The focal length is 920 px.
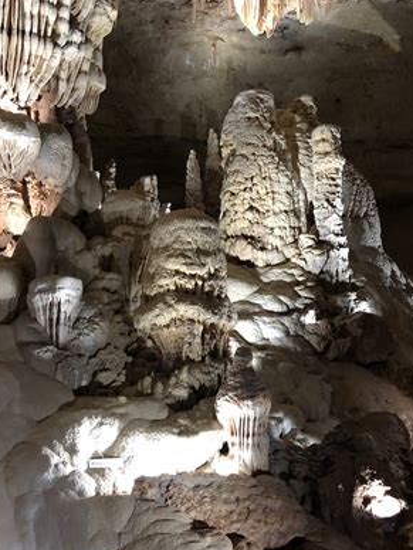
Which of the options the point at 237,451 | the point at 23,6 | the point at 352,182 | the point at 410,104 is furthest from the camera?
the point at 410,104

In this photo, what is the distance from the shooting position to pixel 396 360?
11153 mm

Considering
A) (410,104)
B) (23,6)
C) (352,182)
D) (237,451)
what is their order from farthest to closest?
1. (410,104)
2. (352,182)
3. (23,6)
4. (237,451)

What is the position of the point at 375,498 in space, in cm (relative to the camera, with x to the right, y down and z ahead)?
(149, 197, 818)

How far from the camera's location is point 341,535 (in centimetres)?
795

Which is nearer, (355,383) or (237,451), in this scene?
(237,451)

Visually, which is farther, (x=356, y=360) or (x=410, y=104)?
(x=410, y=104)

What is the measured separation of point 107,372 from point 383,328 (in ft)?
12.2

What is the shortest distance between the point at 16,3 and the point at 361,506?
642 centimetres

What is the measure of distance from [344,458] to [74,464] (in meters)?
2.61

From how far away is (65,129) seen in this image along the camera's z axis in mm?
10801

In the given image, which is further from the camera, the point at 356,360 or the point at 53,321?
the point at 356,360

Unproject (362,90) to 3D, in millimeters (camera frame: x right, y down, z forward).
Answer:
(2993, -3557, 17695)

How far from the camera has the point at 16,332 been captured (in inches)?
340

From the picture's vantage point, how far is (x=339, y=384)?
33.7 feet

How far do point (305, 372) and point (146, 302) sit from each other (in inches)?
84.9

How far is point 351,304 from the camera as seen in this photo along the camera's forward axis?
11.4m

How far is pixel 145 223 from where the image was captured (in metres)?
10.5

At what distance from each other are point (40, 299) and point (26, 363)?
0.66 meters

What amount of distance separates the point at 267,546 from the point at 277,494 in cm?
53

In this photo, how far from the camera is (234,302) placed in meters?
10.8

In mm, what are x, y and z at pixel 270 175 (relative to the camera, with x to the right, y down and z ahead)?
(820, -1288, 11820)

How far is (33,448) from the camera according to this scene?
748 centimetres
